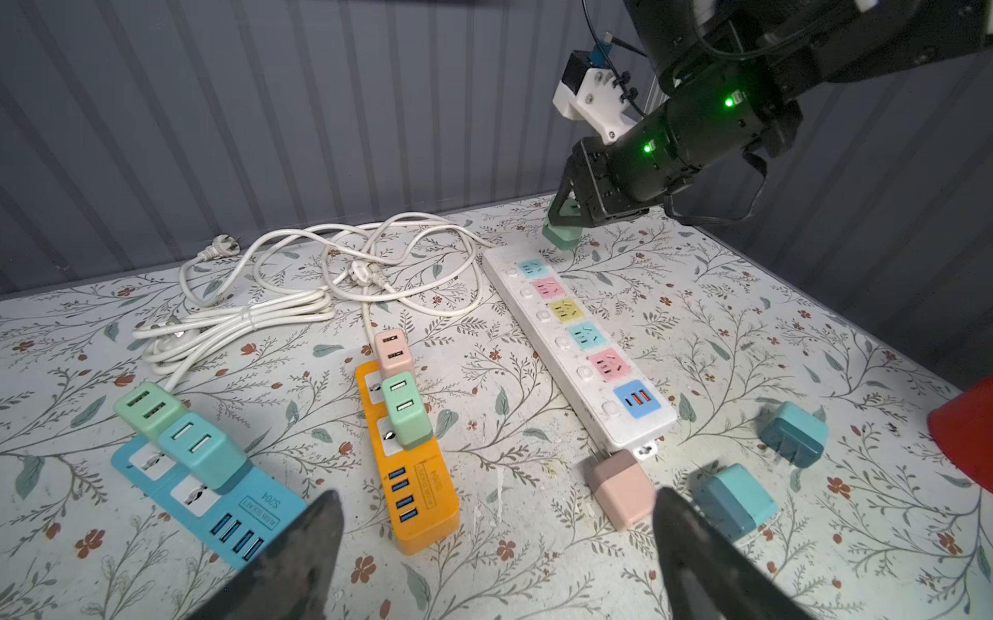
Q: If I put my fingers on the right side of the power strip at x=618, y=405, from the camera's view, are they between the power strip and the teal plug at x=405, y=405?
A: No.
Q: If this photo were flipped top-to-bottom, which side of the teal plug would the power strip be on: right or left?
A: Right.
